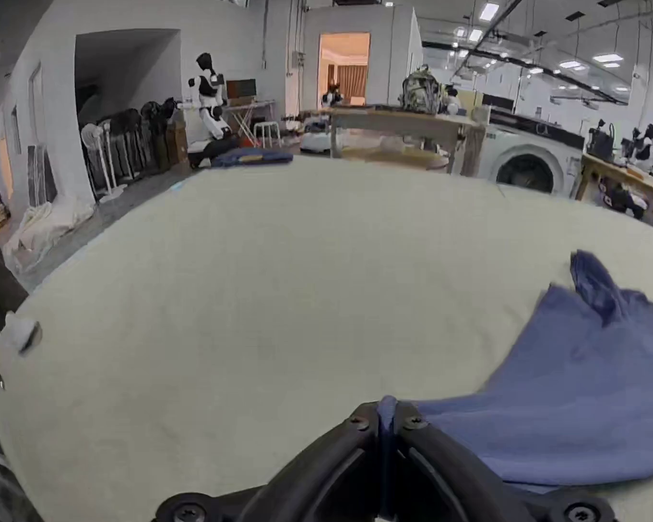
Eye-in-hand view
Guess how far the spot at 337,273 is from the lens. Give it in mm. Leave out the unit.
386
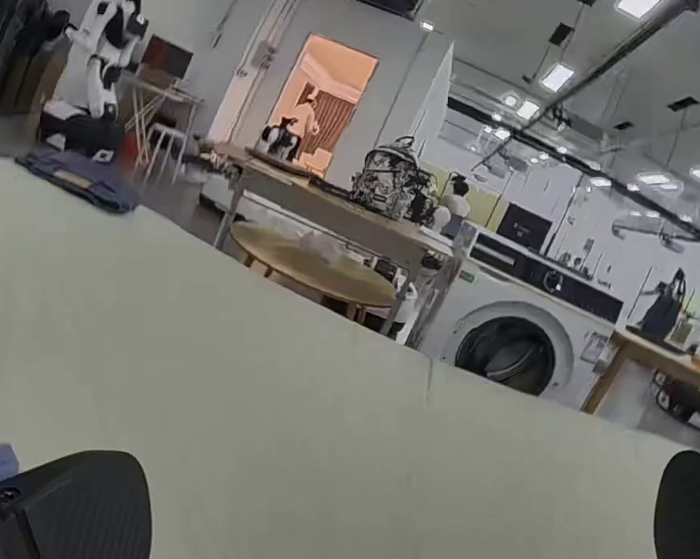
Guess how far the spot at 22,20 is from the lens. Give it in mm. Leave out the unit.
3244
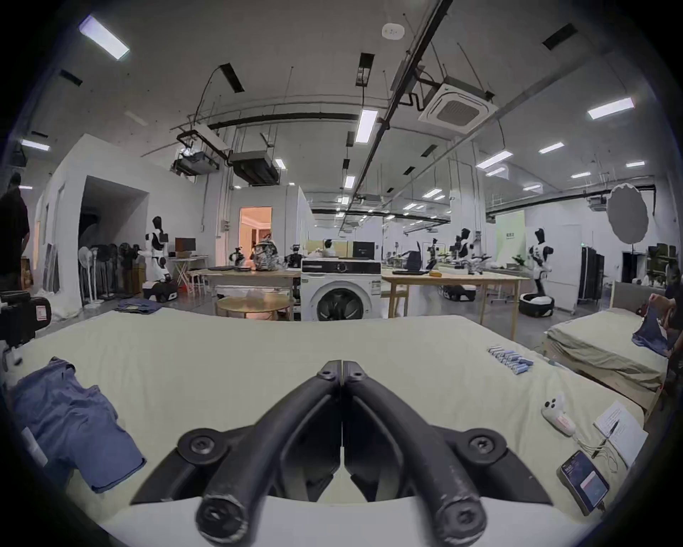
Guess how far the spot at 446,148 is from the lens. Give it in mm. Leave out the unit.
5998
